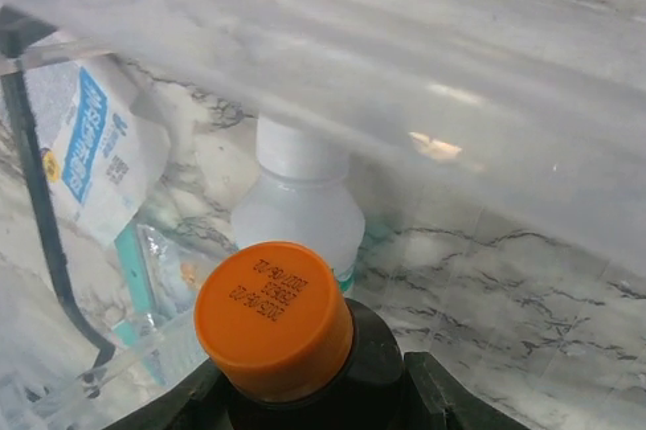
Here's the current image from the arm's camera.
If a depth map placed the small white bottle near (301, 201) at the distance where the orange cap near (272, 314) really is, would the mapped distance for the small white bottle near (301, 201) be too high or too low?
a. too low
b. too high
-> a
Using a depth slice that isolates whichever of the small white bottle near (301, 201) and the orange cap near (272, 314) is nearer, would the slice contain the orange cap near (272, 314)?
a. no
b. yes
-> b
